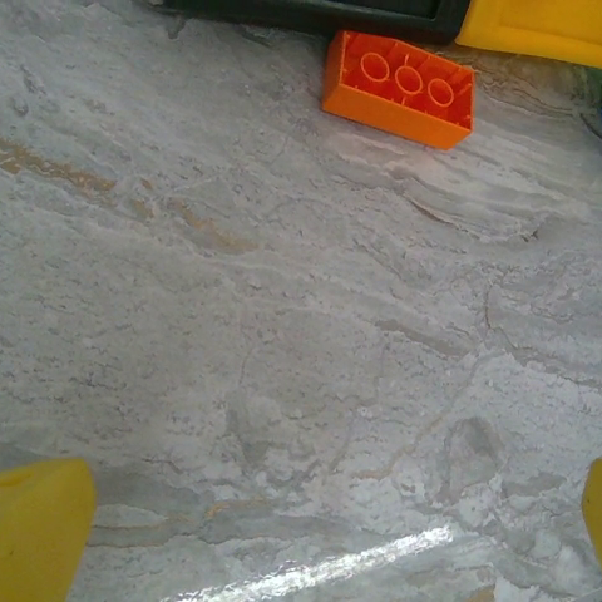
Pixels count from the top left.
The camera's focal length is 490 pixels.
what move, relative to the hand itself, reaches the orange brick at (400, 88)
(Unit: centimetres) right: 2.6 / up: 6.4 / forward: 15.2
